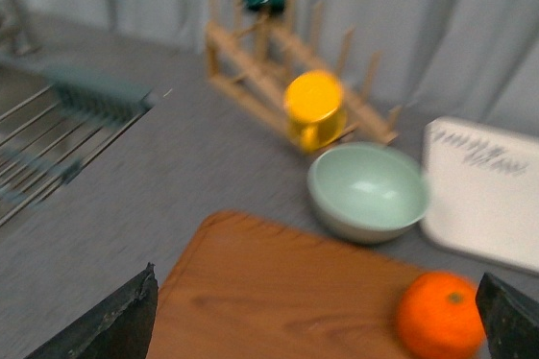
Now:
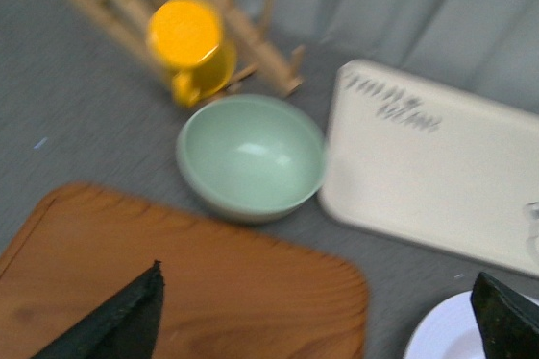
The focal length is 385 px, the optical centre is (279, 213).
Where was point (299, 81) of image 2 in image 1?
[394, 134]
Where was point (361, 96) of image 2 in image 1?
[448, 146]
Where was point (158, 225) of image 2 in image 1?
[292, 242]
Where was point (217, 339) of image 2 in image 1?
[349, 332]
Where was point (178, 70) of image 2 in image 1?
[306, 124]
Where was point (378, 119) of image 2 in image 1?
[466, 165]
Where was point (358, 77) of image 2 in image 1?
[445, 131]
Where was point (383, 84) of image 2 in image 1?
[468, 137]
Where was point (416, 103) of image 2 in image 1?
[501, 151]
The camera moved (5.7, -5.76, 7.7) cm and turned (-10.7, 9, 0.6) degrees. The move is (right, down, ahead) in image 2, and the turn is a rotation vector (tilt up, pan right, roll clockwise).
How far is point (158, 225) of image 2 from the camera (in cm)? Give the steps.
Match in image 1: (292, 242)
Lens distortion: small
Without the rotation = (292, 242) rotated by (10.7, -9, -0.6) degrees = (231, 170)
Shift in x = 231 − 158 = 73 px
Pixels from centre = 231 − 279 = -48 px
Depth = (focal length × move right − pixels from centre × move ahead) / shift = (385 × 5.7 − (-48) × 7.7) / 73 = (2194.5 − (-369.6)) / 73 = 2564.1 / 73 = 35.1 cm
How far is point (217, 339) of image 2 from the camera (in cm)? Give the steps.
Match in image 1: (349, 332)
Lens distortion: small
Without the rotation = (349, 332) rotated by (10.7, -9, -0.6) degrees = (287, 255)
Shift in y = 255 − 339 = -84 px
Pixels from centre = 255 − 213 = 42 px
Depth = (focal length × move down − pixels from centre × move ahead) / shift = (385 × (-5.76) − 42 × 7.7) / (-84) = (-2217.6 − 323.4) / (-84) = -2541 / (-84) = 30.2 cm
